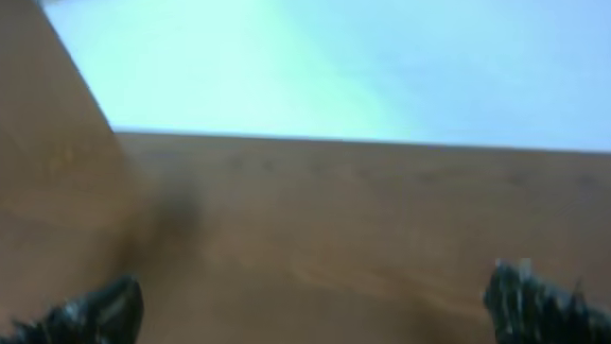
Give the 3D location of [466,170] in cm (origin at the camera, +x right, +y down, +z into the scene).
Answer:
(26.4, -0.2, 56.4)

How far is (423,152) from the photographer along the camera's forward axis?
625 mm

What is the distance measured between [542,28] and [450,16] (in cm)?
12.3

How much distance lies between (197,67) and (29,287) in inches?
19.89

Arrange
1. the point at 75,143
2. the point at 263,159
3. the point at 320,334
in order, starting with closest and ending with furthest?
1. the point at 320,334
2. the point at 263,159
3. the point at 75,143

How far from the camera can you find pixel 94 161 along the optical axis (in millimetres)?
817

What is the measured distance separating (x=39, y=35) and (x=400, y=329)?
1019 millimetres

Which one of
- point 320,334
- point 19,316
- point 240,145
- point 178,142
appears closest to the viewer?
point 320,334

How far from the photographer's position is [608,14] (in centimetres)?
43.8

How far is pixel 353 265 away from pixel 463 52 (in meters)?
0.365

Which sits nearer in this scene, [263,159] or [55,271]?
[55,271]

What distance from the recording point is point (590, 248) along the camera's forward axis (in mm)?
406

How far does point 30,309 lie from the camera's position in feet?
1.555

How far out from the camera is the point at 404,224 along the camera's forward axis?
0.489 m

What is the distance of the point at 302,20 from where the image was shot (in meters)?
0.603

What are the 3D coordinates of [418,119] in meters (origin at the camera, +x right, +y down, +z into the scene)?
(0.204, -0.095, 0.622)

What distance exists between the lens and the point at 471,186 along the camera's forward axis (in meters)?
0.530

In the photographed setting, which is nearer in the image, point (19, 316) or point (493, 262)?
point (493, 262)

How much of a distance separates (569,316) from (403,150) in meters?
0.590

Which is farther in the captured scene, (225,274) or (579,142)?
(579,142)

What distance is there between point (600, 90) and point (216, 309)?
607mm

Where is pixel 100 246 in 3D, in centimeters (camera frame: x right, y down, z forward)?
(-33.6, 12.3, 55.8)

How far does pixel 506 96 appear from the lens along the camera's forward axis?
0.539m
